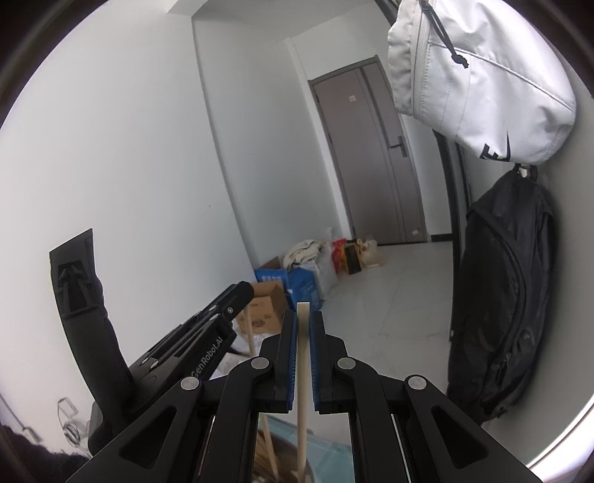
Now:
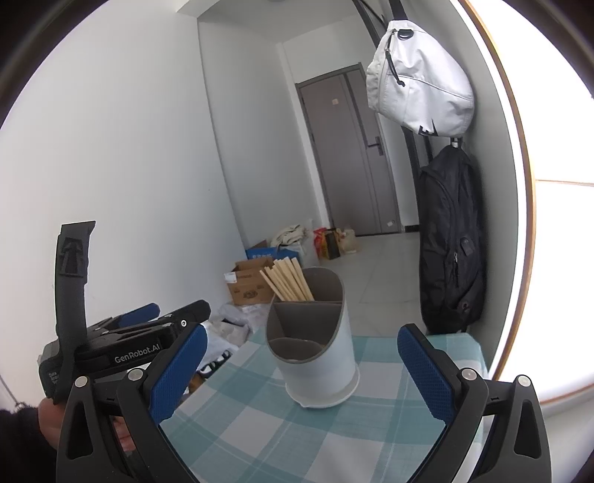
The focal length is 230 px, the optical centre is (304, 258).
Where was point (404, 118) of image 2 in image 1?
[459, 129]
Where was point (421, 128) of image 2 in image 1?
[487, 149]
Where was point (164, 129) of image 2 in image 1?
[154, 141]
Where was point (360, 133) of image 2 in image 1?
[381, 132]
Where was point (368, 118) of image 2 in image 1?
[390, 116]
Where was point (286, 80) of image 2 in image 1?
[298, 77]
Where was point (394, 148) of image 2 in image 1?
[419, 148]
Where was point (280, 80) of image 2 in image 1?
[290, 78]
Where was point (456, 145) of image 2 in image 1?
[524, 173]
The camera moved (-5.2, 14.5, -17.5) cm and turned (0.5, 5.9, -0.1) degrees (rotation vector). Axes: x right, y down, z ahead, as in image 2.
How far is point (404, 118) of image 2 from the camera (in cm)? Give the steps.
Same point in image 1: (459, 129)
Lens distortion: too large to triangulate
Depth by eye ≈ 37.6 cm
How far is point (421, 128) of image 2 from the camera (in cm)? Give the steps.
Same point in image 1: (487, 149)
Lens distortion: too large to triangulate
Depth by eye ≈ 37.5 cm
